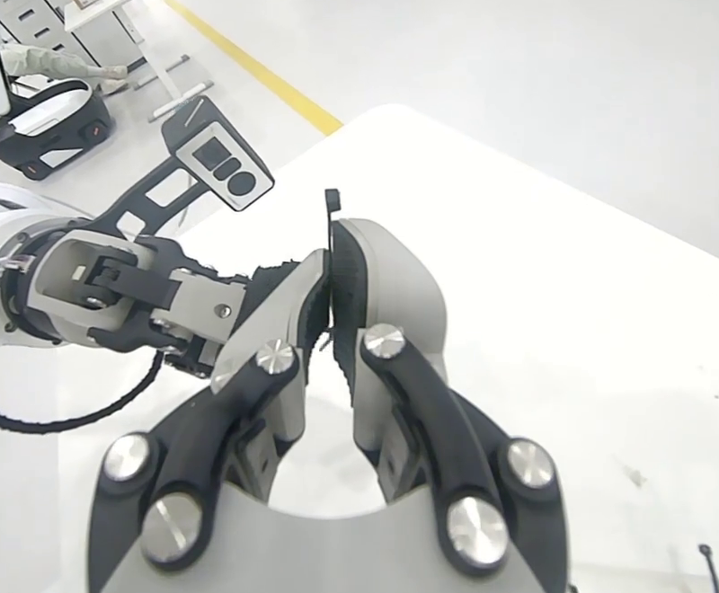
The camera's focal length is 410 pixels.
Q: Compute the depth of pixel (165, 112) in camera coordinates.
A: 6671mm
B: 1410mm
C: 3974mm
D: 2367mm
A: D
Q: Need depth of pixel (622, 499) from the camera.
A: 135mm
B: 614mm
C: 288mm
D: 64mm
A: C
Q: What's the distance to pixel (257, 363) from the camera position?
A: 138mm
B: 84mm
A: B
